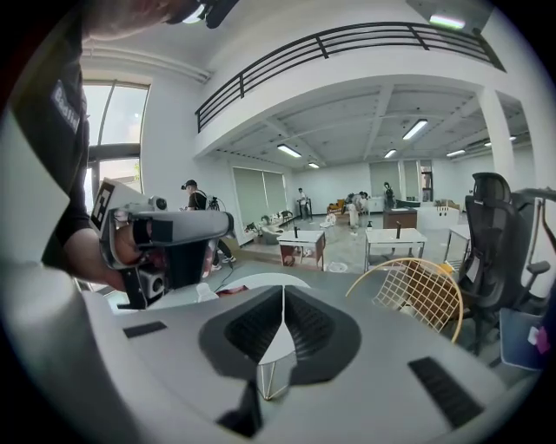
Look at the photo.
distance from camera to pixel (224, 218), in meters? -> 0.124 m.
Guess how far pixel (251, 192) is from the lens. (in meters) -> 4.629 m.
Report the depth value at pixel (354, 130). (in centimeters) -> 279.6 cm.
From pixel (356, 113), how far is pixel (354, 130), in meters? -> 0.930 m.
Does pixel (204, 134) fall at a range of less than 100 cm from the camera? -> No.
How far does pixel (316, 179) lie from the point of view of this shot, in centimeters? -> 639.5 cm.
